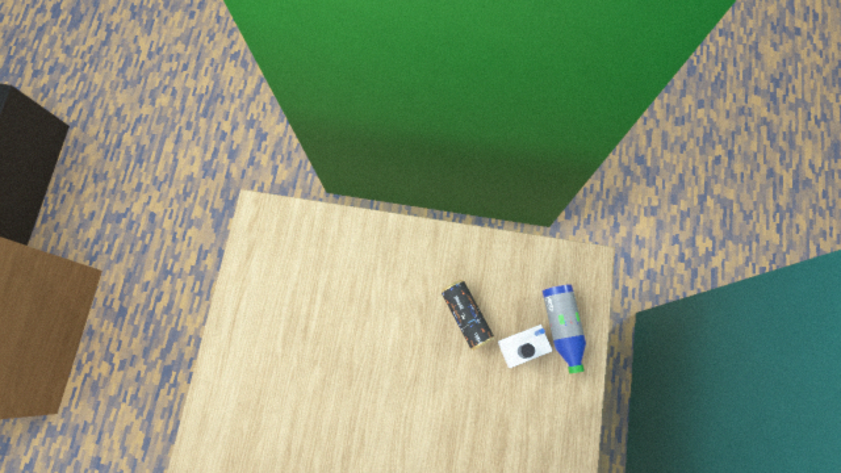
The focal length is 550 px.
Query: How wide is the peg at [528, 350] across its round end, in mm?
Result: 28 mm
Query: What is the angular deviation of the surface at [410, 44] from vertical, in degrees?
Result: 0°
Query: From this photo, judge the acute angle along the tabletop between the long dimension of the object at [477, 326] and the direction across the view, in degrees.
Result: 63°
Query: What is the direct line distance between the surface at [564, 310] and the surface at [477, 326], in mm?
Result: 172 mm
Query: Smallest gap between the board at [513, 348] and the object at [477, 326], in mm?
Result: 13 mm
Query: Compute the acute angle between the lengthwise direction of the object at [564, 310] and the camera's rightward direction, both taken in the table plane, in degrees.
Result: 80°
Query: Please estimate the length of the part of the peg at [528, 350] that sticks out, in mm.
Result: 45 mm
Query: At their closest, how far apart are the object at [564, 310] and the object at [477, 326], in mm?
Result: 114 mm
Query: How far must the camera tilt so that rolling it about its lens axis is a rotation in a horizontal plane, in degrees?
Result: 14°
